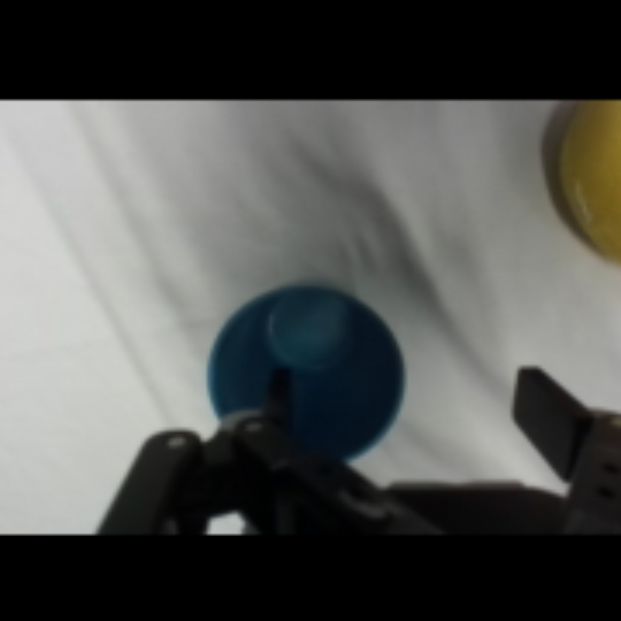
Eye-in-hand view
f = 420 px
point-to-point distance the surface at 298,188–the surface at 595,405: 21.3 cm.
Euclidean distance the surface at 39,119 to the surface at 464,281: 23.6 cm.
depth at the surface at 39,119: 22.2 cm.
